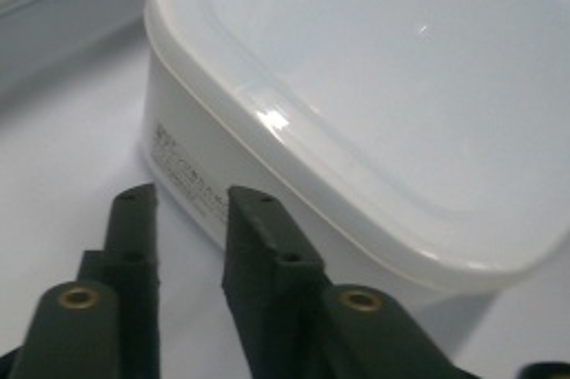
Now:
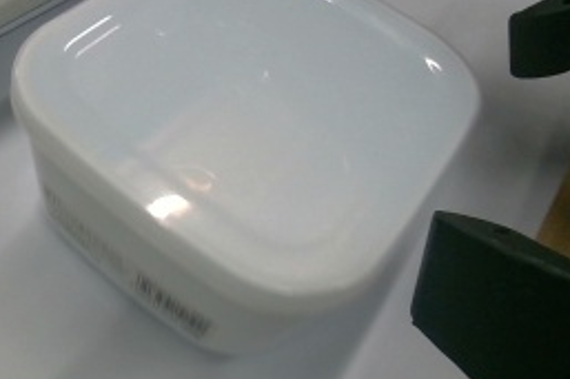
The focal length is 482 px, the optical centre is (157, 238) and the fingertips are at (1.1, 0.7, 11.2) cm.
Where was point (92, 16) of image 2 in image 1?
out of view
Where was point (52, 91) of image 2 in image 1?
[194, 14]
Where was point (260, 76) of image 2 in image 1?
[417, 29]
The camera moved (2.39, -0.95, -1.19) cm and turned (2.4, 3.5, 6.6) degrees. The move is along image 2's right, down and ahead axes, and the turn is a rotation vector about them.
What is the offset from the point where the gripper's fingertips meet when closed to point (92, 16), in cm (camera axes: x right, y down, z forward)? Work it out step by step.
Match in image 1: out of view, so can't triangulate
Depth ≈ 13.9 cm
Right of the camera = (x − centre x) × depth ÷ focal length = (92 − 157) × 13.9 ÷ 482 = -1.9 cm
Down from the camera = (y − centre y) × depth ÷ focal length = (16 − 238) × 13.9 ÷ 482 = -6.4 cm
From the fingertips = (right, down, depth) − fingertips = (-1.9, -6.4, 13.9) − (1.1, 0.7, 11.2) = (-3.0, -7.1, 2.7) cm
If I closed now, would that point be between the fingertips? no
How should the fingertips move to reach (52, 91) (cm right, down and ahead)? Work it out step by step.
Match in image 1: (194, 14)
Lens distortion: small
With the camera's turn undone = (194, 14) rotated by (-2.4, -3.5, -6.6) degrees = (140, 37)
Parallax in x = 140 − 52 = 88 px
Pixels from centre = 140 − 157 = -17 px
Depth = (focal length × move right − pixels from centre × move ahead) ÷ parallax = (482 × 2.39 − (-17) × (-1.19)) ÷ 88 = (1151.98 − 20.23) ÷ 88 = 1131.75 ÷ 88 = 12.9 cm
Right of the camera = (x − centre x) × depth ÷ focal length = (52 − 157) × 12.9 ÷ 482 = -2.8 cm
Down from the camera = (y − centre y) × depth ÷ focal length = (91 − 238) × 12.9 ÷ 482 = -3.9 cm
From the fingertips = (right, down, depth) − fingertips = (-2.8, -3.9, 12.9) − (1.1, 0.7, 11.2) = (-3.9, -4.6, 1.7) cm
If I closed now, would that point be between the fingertips? no
